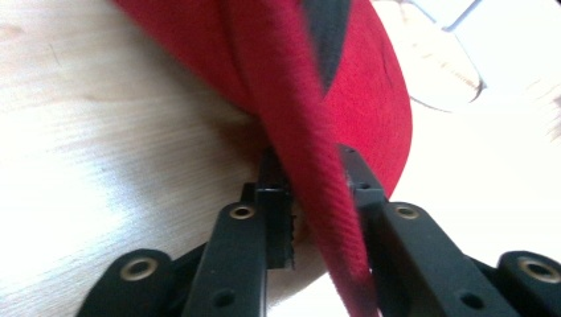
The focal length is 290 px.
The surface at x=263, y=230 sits 6.9 cm from the camera.
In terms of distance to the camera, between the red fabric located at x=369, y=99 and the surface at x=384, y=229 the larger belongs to the red fabric located at x=369, y=99.
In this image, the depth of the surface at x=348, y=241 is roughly 7.5 cm.
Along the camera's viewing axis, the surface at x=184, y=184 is 13.3 cm out.
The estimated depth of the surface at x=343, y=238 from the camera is 7.5 cm.
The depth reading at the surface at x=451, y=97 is 23.4 cm.
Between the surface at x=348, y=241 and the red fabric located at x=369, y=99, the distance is 10.7 cm.
